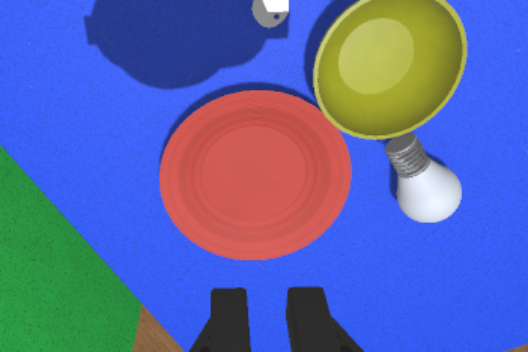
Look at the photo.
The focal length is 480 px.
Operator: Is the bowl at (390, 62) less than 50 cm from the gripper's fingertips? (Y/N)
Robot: Y.
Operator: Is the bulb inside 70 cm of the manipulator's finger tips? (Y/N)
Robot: Y.
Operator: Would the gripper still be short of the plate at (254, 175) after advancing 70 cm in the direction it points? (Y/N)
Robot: N.
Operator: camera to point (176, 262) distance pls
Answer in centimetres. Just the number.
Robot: 48
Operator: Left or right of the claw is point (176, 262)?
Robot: left
